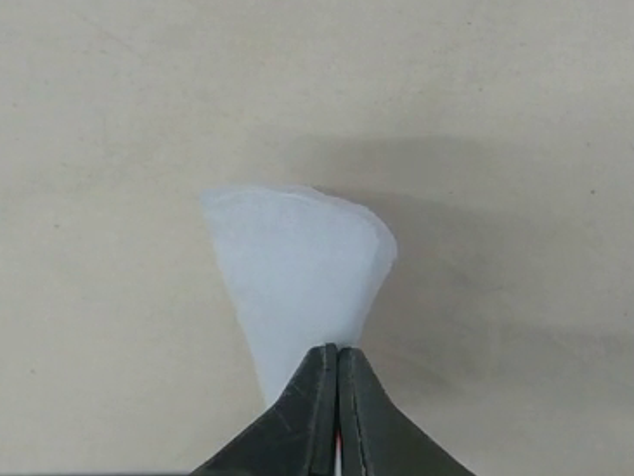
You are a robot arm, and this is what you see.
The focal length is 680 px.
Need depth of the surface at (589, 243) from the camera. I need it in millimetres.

That's 171 mm.

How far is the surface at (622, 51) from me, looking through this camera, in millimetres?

It's roughly 161 mm from the lens.

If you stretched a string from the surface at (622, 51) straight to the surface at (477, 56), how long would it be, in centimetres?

I get 3.4 cm.

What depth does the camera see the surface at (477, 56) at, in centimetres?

Depth: 17.0 cm.

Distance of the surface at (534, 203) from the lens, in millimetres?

Maybe 173 mm.

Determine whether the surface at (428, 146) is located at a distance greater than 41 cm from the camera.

No.

